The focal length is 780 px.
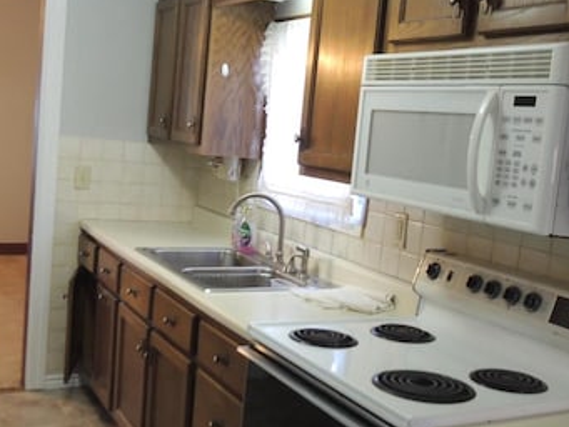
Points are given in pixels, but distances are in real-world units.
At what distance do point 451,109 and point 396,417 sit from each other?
720 mm

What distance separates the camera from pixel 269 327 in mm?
2071

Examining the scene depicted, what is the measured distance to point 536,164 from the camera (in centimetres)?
154

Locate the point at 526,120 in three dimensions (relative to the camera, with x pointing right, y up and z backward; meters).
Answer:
(0.50, 0.19, -1.57)

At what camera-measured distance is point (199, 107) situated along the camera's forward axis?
3.50 meters

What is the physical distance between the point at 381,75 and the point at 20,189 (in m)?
6.05

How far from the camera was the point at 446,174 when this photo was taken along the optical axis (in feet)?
5.88

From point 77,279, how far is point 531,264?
100 inches

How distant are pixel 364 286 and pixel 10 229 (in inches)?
219

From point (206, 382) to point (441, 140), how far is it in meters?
1.11

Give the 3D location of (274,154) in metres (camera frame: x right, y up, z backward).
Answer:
(-0.04, 0.26, -3.41)

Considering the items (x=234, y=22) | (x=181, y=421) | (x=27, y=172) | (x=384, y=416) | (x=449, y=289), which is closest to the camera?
(x=384, y=416)

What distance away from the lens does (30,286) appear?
394 cm

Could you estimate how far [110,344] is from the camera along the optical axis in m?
3.44

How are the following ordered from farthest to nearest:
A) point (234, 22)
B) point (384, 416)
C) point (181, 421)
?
point (234, 22) → point (181, 421) → point (384, 416)

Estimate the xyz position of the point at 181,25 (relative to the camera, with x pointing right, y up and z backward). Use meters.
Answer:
(-0.48, 0.87, -3.72)

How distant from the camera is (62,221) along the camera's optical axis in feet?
13.0

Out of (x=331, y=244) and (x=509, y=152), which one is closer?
(x=509, y=152)

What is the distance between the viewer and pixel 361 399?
160 cm

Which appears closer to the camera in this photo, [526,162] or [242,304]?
[526,162]

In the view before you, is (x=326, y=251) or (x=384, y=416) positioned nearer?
(x=384, y=416)

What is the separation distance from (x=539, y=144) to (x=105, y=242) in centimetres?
236

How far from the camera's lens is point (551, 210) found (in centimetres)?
153
